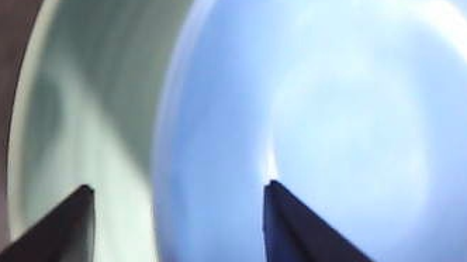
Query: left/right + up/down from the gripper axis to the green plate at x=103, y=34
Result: left 2 cm / up 2 cm
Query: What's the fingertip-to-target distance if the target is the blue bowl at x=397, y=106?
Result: 8 cm
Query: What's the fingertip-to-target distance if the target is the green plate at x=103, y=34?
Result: 5 cm
